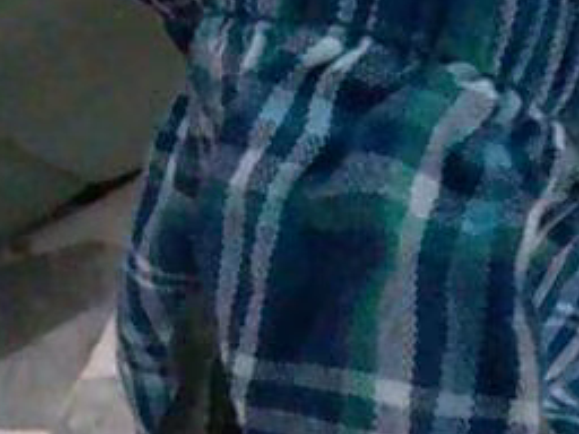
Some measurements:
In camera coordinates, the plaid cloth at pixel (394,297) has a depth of 6.1 centimeters.
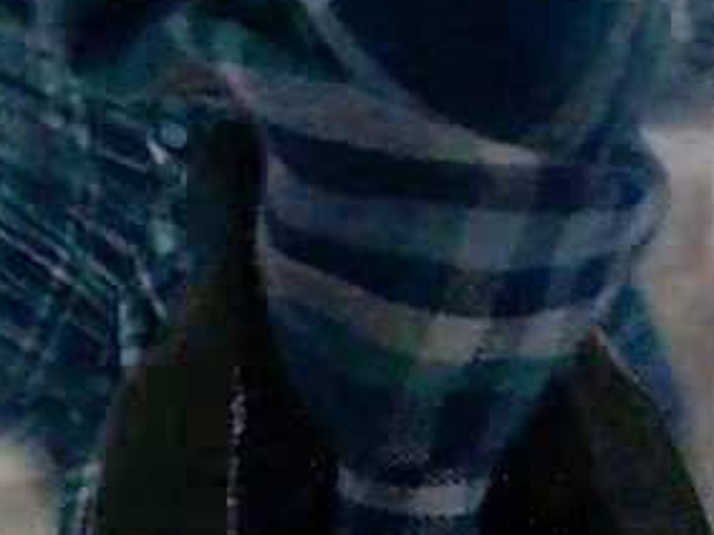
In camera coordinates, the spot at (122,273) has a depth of 12.9 centimeters.
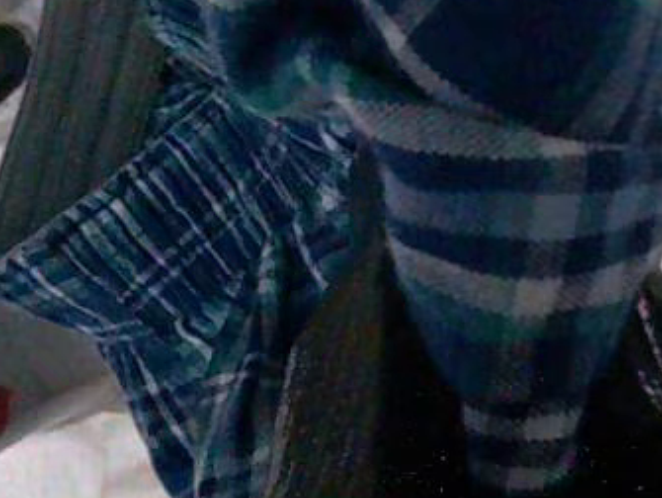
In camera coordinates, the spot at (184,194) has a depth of 12.9 centimeters.
